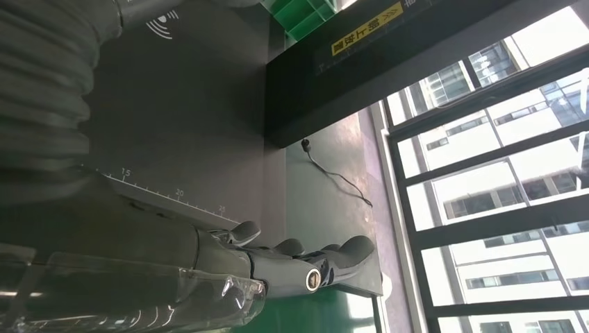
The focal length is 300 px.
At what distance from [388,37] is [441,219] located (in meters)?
2.733

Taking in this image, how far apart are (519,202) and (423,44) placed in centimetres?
270.3

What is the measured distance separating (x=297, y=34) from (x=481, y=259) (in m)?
2.528

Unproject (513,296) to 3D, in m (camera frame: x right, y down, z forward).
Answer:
(1.627, 0.934, 2.186)

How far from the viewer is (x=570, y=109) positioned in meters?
2.354

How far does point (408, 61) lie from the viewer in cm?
29.1

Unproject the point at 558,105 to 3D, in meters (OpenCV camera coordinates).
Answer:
(2.163, -0.535, 2.419)

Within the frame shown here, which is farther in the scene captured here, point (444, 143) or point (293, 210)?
point (444, 143)

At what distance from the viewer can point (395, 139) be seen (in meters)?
3.188

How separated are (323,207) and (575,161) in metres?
2.705

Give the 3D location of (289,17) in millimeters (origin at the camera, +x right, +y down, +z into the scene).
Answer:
(-7, -306, 595)

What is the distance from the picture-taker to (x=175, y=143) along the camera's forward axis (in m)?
0.278

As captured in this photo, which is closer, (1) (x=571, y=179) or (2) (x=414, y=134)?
(1) (x=571, y=179)

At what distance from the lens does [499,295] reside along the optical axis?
223.9 cm

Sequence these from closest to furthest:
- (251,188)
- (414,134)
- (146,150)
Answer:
1. (146,150)
2. (251,188)
3. (414,134)

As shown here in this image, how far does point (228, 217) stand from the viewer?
301 mm

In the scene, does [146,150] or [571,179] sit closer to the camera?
[146,150]

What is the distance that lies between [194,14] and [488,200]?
9.216ft

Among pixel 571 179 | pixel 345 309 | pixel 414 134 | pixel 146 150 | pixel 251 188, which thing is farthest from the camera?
pixel 414 134

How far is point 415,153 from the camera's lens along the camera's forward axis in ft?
9.982

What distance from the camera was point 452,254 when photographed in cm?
253.3

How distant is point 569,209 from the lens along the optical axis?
2.166 m

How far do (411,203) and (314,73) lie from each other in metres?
2.782
